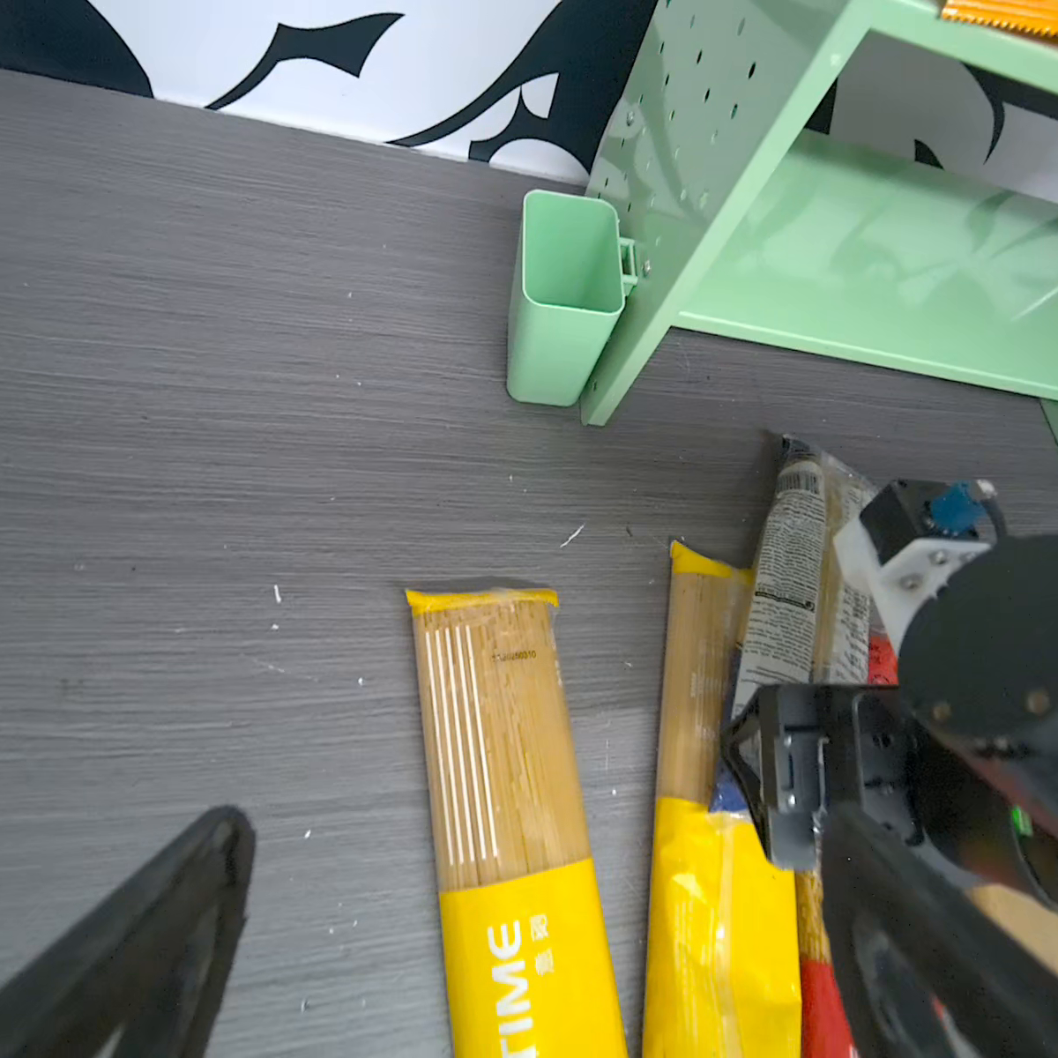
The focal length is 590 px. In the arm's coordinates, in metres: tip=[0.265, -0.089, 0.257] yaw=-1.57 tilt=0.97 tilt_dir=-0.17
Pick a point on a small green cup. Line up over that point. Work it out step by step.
Small green cup: at (573, 277)
Spot straight below the gripper: (409, 845)
Offset right in the picture ≈ 0.085 m
Offset up in the picture ≈ 0.340 m
Picture right, in the arm's axes = (cos(yaw), sin(yaw)) = (cos(-1.57), sin(-1.57)) = (0.001, -1.000)
Picture up, in the arm's axes = (-sin(yaw), cos(yaw)) = (1.000, 0.001)
Move = offset right · picture right + offset up · picture up = 0.085 · (0.001, -1.000) + 0.340 · (1.000, 0.001) = (0.340, -0.085) m
New position = tip + move = (0.265, -0.089) + (0.340, -0.085) = (0.605, -0.174) m
Distance to move = √(0.340² + (-0.085)²) = 0.350 m
Lined up before the move (within 0.02 m)? 0.350 ≥ 0.02, so no
